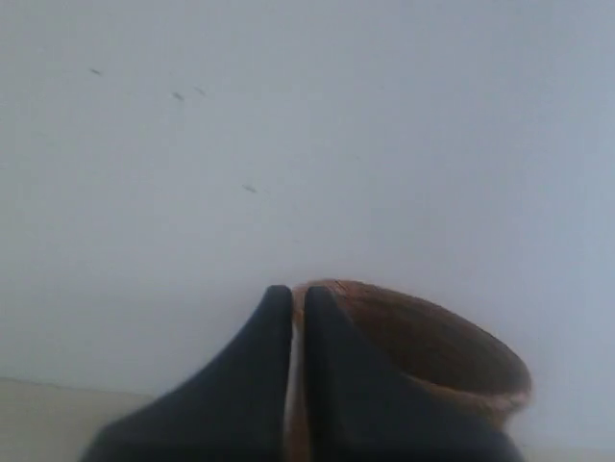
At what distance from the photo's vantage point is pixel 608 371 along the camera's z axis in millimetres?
691

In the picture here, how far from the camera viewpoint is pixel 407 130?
569mm

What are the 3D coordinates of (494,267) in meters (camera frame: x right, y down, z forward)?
(0.252, 0.077, 0.637)

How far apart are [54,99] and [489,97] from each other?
0.499m

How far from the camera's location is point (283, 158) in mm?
586

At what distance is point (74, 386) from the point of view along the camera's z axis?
0.653m

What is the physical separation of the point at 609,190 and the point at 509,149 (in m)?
0.139

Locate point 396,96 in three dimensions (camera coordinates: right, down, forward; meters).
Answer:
(0.105, -0.131, 0.550)

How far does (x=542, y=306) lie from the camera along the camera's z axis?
2.158 feet

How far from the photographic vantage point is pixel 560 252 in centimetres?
62.8

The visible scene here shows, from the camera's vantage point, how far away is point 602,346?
0.677 meters

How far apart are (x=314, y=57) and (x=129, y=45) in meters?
0.207

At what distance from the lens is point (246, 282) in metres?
0.640

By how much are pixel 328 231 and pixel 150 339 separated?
0.930 ft

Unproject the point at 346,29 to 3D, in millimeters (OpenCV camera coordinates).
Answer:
(44, -195, 516)

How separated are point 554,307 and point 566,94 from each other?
29.1 centimetres

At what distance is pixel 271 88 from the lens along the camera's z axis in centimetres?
54.9

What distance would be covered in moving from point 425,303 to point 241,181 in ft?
0.936
